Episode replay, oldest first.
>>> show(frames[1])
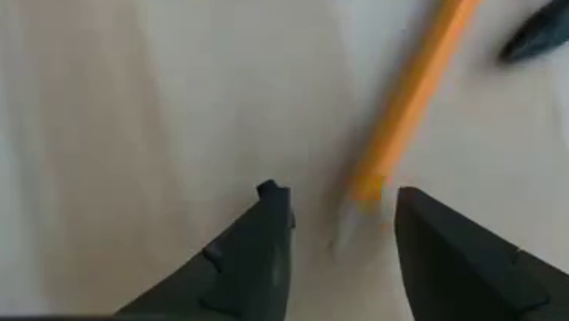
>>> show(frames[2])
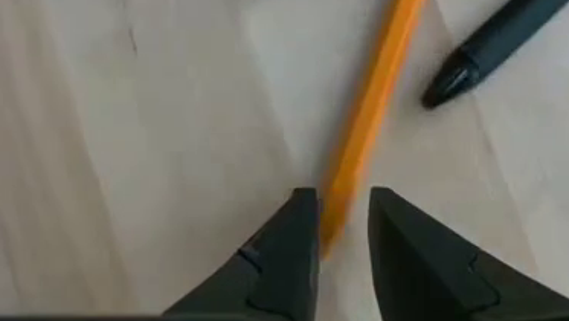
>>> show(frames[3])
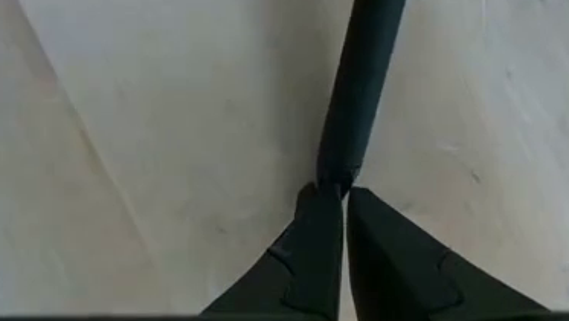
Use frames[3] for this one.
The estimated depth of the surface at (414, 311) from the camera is 63 mm.
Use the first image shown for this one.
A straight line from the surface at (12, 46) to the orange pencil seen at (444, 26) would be 98 mm long.
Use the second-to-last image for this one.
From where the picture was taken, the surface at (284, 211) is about 93 mm away.
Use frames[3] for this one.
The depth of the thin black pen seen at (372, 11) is 97 mm.
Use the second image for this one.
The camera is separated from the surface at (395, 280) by 85 mm.
